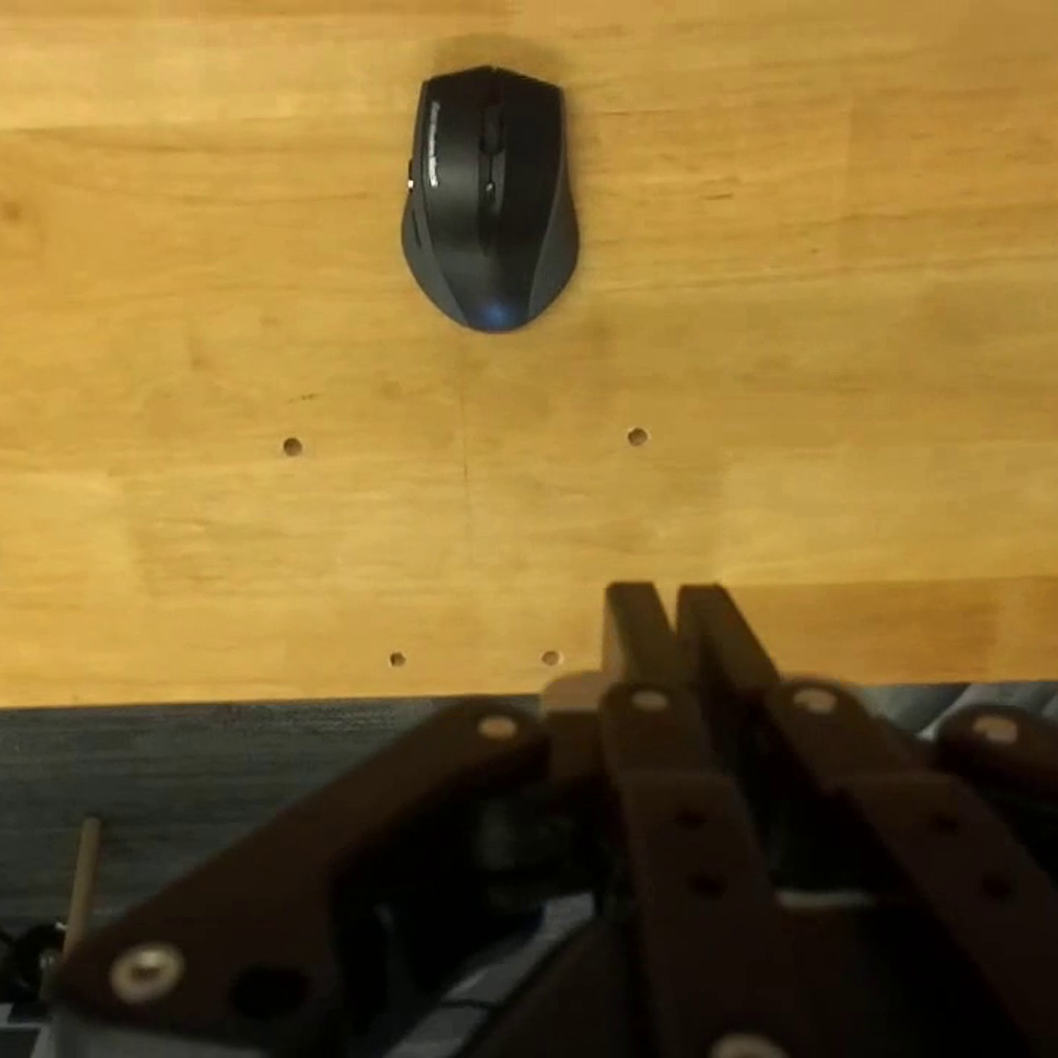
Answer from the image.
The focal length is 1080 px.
- need width of the mouse
A rough figure will do.
- ~6 centimeters.
- real length of the mouse? A rough figure will do.
- ~10 centimeters.
- Find the depth of the mouse. A rough figure will do.
- ~40 centimeters.
